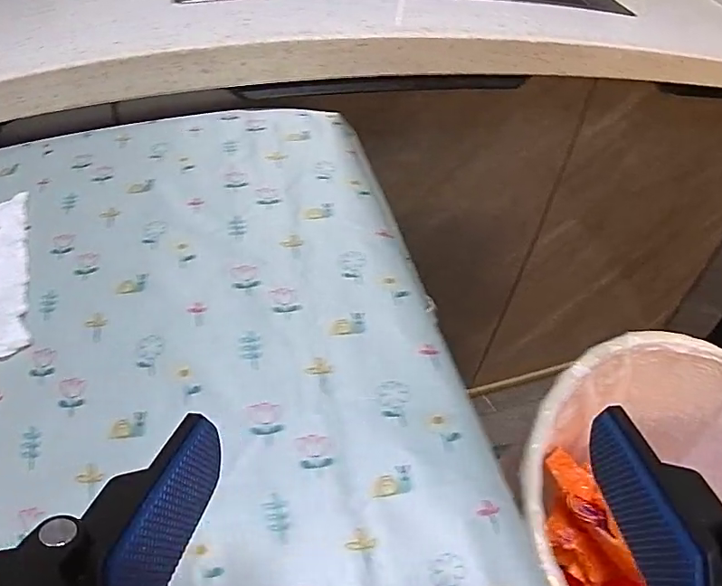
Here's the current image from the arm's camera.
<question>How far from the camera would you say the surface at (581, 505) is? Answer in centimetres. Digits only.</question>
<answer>39.8</answer>
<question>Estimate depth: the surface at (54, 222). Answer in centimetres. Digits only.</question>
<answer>35.9</answer>
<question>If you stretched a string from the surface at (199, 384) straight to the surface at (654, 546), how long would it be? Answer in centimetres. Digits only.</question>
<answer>24.9</answer>
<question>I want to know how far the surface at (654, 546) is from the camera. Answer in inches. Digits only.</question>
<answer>3.1</answer>
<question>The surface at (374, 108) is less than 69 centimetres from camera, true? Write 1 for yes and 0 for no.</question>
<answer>1</answer>
